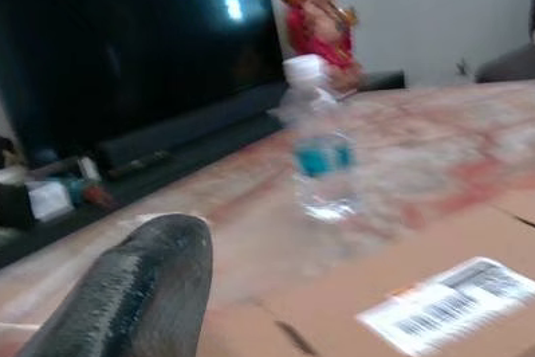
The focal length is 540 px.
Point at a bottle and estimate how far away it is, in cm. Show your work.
Pixel: (309, 109)
Endpoints: (298, 56), (336, 220)
Size in the image = √((336 - 298)² + (220 - 56)²) = 168 px
Physical size ≈ 13.7 cm
Distance = focal length · physical size / size in the image = 540 · 13.7 / 168 = 44.0 cm
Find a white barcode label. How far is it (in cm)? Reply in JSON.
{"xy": [428, 317], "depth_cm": 29.6}
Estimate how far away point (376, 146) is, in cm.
64.5
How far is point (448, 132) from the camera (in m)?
0.642
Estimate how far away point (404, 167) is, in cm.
55.9
